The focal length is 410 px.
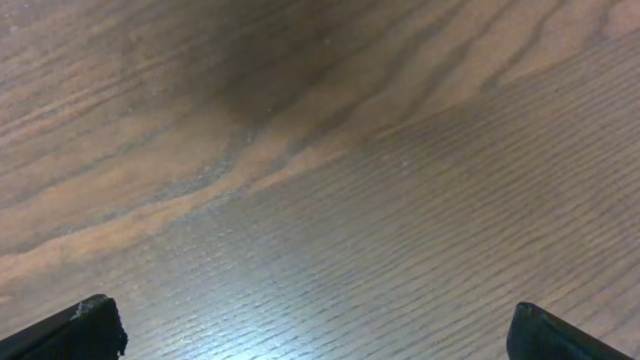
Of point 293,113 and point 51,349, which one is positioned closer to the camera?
point 51,349

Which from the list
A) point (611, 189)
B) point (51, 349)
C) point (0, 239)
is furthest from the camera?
point (611, 189)

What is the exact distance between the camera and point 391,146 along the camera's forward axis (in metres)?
0.225

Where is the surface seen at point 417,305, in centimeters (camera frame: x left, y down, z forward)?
(-5.4, 6.9, 22.3)

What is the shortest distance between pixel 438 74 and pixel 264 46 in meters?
0.098

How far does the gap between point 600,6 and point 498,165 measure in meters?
0.110

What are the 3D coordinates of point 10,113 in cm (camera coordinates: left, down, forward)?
(16.8, -3.6, 21.3)

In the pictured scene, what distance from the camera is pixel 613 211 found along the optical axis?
23.1cm

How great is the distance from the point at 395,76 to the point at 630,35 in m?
0.139

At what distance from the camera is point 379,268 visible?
222 mm

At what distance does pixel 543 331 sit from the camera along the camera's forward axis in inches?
3.24

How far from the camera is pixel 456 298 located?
22.4 cm

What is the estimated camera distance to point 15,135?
21.3cm

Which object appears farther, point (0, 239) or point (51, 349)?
point (0, 239)

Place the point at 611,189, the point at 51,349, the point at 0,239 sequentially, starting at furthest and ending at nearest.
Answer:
the point at 611,189 > the point at 0,239 > the point at 51,349

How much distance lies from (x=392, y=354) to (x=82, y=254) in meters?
0.177

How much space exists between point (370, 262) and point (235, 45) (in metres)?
0.140

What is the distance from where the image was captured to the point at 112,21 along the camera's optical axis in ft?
0.714

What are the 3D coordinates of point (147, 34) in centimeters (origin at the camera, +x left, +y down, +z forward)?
(9.4, -8.0, 21.9)

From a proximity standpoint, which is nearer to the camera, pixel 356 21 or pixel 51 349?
pixel 51 349

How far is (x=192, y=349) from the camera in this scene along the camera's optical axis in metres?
0.215

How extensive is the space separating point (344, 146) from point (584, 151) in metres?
0.137

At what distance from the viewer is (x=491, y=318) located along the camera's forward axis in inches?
8.86
